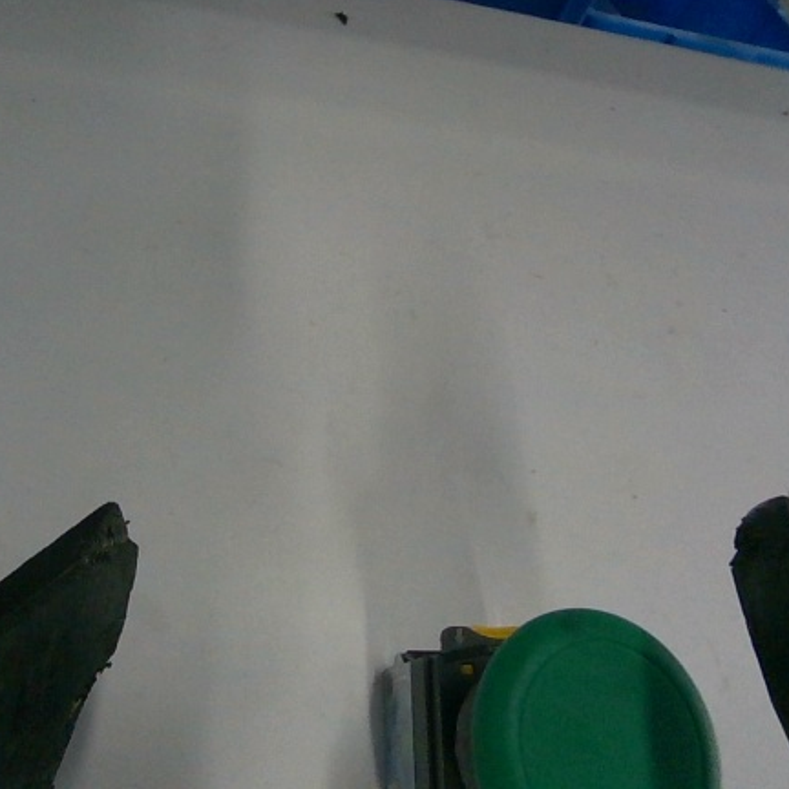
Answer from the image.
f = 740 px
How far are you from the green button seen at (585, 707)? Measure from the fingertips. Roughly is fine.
3cm, roughly.
